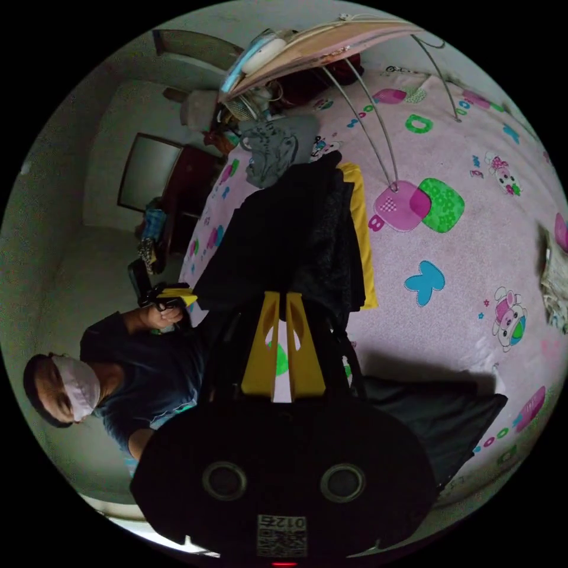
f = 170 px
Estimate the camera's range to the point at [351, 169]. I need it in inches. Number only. 11.5
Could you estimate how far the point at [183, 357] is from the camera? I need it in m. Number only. 0.425
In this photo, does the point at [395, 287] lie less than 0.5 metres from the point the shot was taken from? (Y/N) Y
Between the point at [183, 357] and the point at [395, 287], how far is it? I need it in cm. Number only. 59.4
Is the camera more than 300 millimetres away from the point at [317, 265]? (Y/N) N
